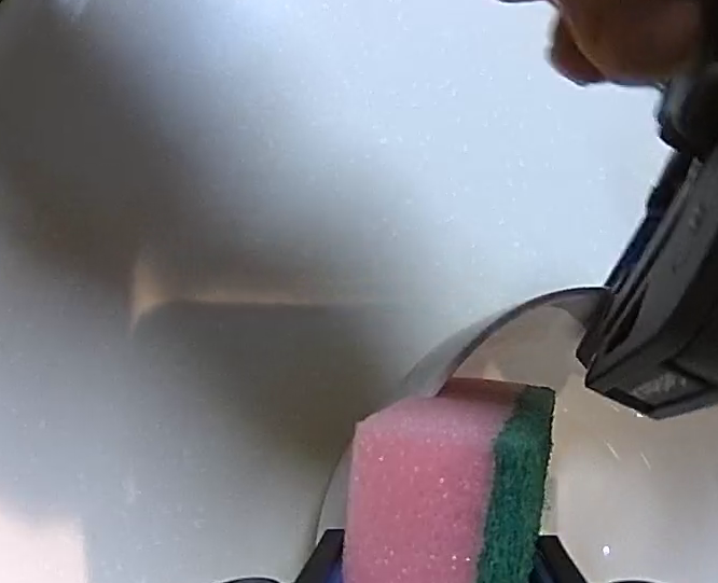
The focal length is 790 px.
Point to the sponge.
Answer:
(442, 558)

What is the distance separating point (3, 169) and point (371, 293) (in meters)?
0.125

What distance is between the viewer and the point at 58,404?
0.218 m

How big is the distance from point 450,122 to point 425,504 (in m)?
0.202

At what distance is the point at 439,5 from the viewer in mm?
297

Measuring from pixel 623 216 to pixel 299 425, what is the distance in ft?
0.548

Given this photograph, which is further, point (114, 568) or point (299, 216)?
point (299, 216)

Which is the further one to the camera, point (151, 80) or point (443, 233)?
point (443, 233)

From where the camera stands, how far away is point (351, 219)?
26.7cm

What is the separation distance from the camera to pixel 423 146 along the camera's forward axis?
0.284 m

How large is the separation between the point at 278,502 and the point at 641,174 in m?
0.209

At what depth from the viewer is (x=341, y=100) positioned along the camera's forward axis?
27.2 cm

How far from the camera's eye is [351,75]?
276mm

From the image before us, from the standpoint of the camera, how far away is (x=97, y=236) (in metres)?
0.230

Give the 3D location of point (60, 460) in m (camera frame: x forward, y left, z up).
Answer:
(0.215, 0.086, -0.047)

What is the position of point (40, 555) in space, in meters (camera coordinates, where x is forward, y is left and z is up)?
(0.208, 0.092, -0.073)

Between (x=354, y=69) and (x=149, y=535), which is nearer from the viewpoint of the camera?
(x=149, y=535)

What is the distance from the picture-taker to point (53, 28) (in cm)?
23.2
